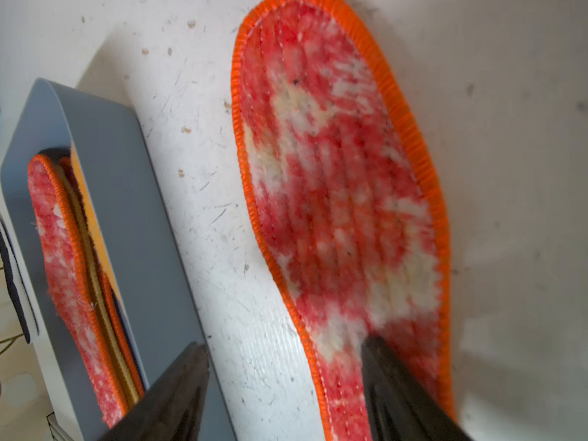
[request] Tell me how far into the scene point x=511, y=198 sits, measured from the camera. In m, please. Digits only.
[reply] 0.075
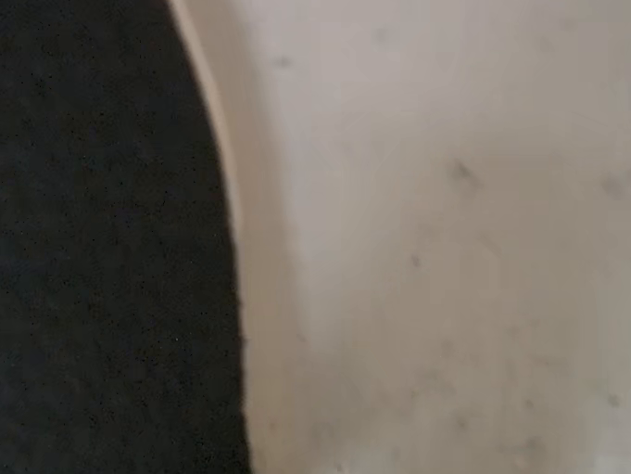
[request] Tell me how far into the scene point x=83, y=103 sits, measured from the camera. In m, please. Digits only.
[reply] 0.077
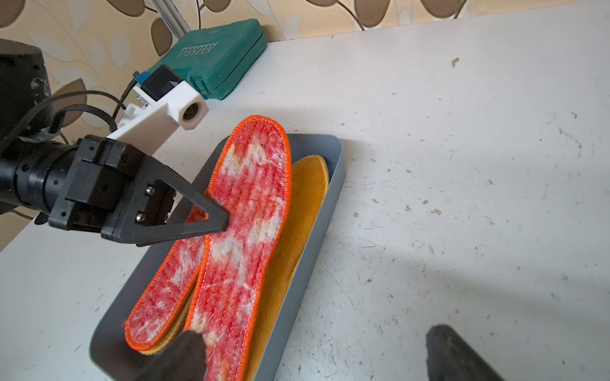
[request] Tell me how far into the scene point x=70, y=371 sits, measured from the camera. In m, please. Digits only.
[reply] 0.308
